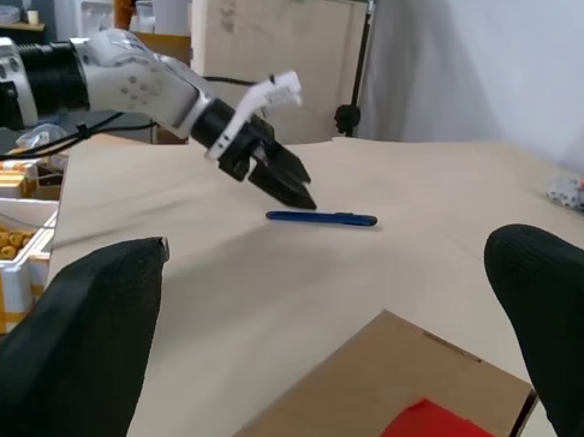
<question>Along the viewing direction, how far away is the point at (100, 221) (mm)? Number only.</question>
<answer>478</answer>
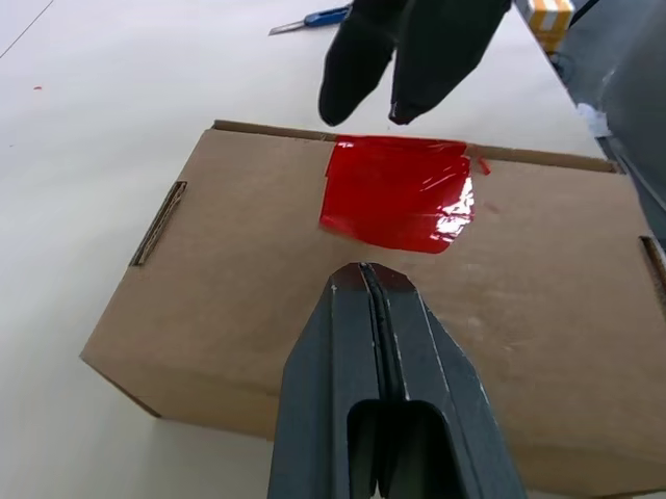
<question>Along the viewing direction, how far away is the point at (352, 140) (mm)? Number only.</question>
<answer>138</answer>
